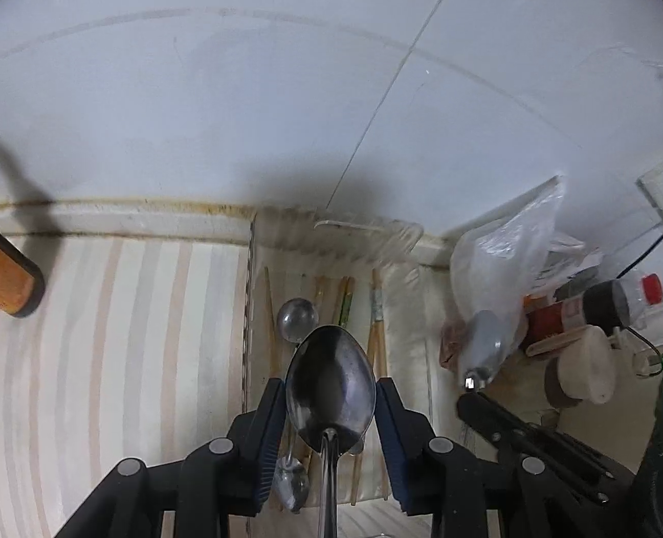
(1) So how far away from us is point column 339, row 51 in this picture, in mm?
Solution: Roughly 153 mm.
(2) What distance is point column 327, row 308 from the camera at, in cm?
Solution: Roughly 34.0 cm.
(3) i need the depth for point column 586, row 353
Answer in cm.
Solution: Roughly 21.0 cm.
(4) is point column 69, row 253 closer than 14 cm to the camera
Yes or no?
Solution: No.
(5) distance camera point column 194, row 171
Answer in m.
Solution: Roughly 0.243 m.
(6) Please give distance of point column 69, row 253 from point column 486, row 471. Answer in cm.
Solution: Roughly 42.0 cm.
